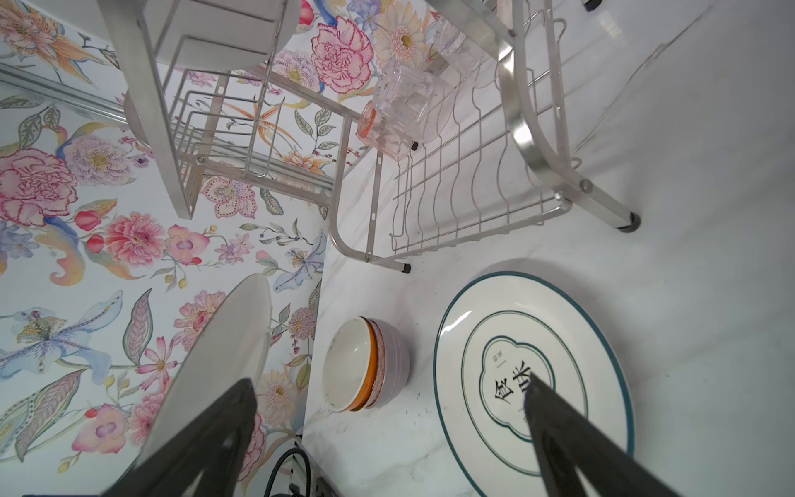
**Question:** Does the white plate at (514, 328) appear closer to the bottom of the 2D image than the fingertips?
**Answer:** no

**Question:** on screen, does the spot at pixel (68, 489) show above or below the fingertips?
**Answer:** below

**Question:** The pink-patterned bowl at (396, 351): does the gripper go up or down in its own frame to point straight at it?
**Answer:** down

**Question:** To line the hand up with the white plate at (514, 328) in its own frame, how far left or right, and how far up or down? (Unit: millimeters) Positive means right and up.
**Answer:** [+136, -124]

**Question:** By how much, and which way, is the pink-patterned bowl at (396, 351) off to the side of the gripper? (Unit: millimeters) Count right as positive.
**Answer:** +16

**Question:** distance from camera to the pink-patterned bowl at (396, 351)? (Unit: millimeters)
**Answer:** 383

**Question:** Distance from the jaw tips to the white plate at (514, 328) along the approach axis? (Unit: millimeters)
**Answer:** 155

